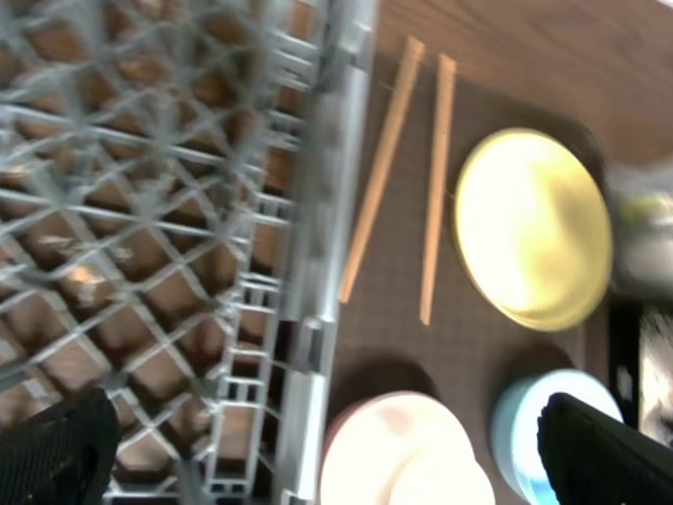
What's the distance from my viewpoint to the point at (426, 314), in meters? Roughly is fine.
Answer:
0.39 meters
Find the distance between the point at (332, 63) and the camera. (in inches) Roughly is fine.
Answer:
13 inches
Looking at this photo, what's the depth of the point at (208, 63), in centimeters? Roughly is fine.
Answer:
34 centimeters
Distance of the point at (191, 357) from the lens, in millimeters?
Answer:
314 millimeters
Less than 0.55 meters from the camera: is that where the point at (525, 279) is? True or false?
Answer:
true
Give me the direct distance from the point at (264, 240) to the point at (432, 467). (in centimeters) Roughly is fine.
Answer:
20 centimeters
